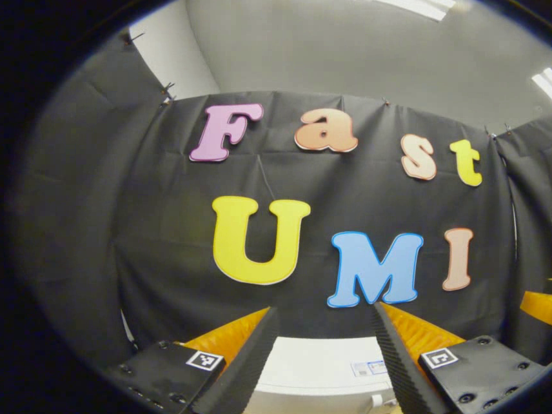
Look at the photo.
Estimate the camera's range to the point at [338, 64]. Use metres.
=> 1.580
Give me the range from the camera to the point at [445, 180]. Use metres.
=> 0.695
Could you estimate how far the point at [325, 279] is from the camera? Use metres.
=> 0.661
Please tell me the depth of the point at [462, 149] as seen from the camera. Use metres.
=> 0.723
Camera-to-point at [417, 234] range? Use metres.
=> 0.656
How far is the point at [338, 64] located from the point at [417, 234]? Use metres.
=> 2.032
